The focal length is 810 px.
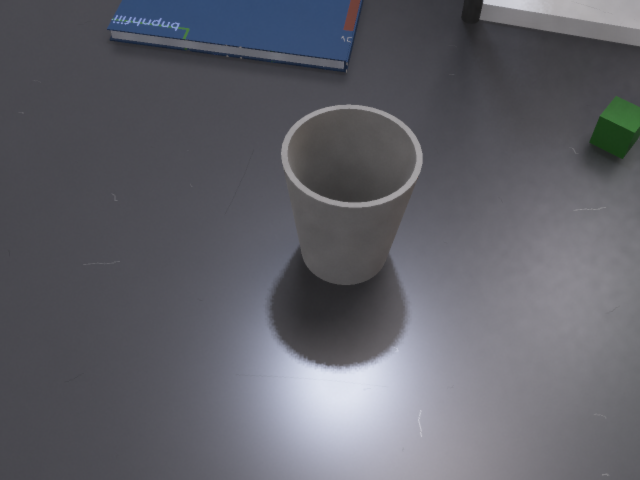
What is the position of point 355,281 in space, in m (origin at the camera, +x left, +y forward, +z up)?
(-0.019, 0.437, -0.022)

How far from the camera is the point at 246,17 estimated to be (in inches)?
22.14

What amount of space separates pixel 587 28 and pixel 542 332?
9.98 inches

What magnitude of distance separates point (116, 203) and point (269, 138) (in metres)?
0.102

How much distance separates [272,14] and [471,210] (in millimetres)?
206

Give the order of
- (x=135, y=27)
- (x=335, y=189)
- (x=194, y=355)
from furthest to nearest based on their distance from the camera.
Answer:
(x=135, y=27), (x=335, y=189), (x=194, y=355)

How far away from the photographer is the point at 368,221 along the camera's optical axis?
384 millimetres

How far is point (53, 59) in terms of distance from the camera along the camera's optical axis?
0.546m

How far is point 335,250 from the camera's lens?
16.06 inches

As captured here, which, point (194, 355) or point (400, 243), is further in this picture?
point (400, 243)

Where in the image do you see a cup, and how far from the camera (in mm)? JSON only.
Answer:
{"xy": [354, 173], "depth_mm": 441}

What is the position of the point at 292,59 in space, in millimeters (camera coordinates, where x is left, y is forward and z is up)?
(18, 547, 121)

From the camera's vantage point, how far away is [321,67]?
1.790ft

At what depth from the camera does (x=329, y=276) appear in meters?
0.434

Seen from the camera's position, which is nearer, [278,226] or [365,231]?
[365,231]

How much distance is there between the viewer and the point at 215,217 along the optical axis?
1.528 feet

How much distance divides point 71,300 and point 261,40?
0.734 feet

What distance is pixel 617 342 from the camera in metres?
0.421
